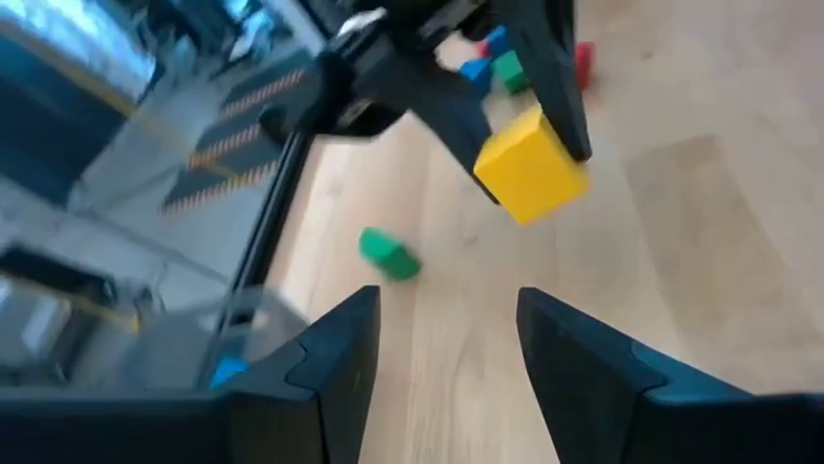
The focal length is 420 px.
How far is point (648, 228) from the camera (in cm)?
22.4
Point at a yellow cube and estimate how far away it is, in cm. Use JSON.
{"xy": [528, 172], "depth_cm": 14.5}
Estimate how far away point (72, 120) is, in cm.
360.6
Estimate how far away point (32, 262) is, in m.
2.33
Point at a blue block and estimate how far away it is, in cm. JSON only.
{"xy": [482, 63], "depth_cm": 36.1}
